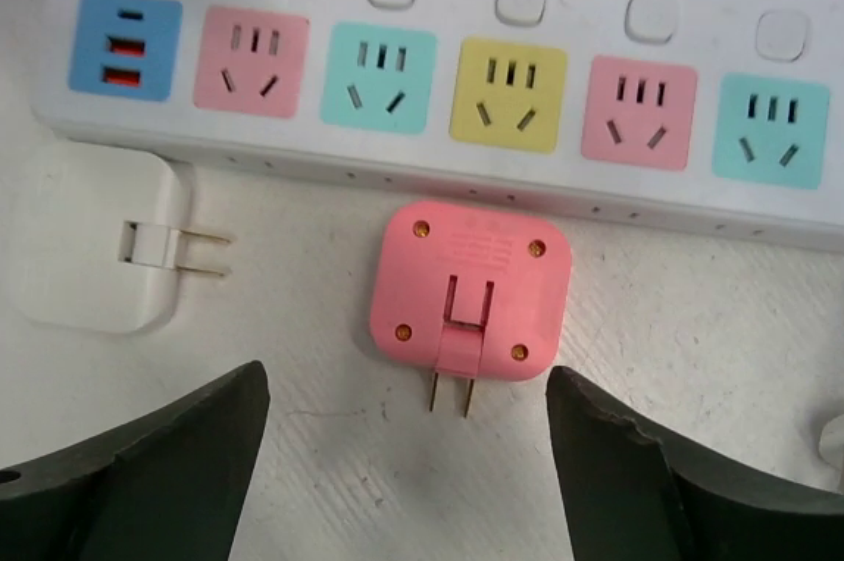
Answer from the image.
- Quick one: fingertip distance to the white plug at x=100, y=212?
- 13.4 cm
